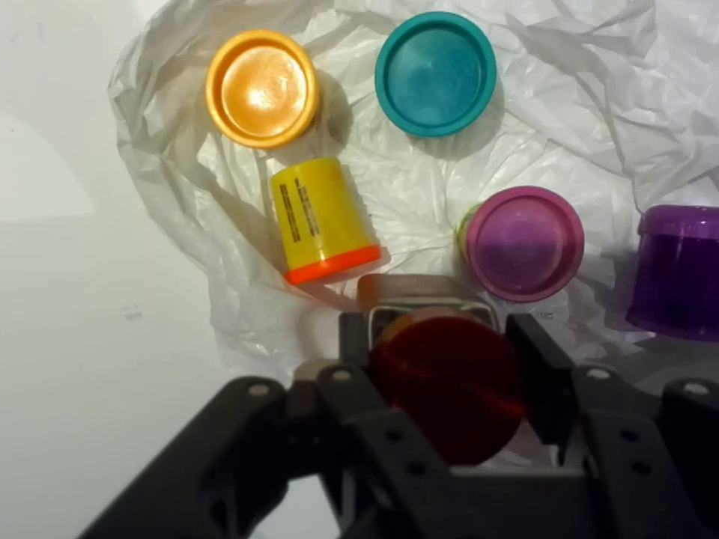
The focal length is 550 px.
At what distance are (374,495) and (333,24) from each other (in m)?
0.24

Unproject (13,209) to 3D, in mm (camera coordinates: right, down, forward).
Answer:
(-208, -36, 322)

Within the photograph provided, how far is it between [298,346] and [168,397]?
0.462 ft

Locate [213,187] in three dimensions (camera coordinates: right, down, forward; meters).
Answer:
(-0.077, -0.043, 0.285)

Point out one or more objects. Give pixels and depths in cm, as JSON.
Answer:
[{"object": "yellow tub", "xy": [324, 218], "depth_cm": 26.1}, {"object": "purple container", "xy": [695, 272], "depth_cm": 25.6}, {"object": "teal-lidded tub", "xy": [435, 74], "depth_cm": 23.7}, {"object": "pink-lidded tub", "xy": [523, 243], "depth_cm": 24.4}, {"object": "orange-lidded tub", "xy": [261, 89], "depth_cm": 24.5}]

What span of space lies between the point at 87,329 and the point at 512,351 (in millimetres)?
275

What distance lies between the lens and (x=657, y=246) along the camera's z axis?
0.27m

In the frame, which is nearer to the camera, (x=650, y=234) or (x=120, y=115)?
(x=120, y=115)

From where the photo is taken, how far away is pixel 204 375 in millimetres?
329

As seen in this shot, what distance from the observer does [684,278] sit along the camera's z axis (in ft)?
0.85

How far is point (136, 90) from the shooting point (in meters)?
0.23

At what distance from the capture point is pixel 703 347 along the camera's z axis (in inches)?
10.89

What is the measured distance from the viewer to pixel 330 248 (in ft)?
0.85

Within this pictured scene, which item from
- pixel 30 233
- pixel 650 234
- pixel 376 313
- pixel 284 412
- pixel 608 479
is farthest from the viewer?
pixel 30 233

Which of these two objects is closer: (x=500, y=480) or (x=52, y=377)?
(x=500, y=480)

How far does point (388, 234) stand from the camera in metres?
0.30

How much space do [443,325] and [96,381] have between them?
0.888 ft

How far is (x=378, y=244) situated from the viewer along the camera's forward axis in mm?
297
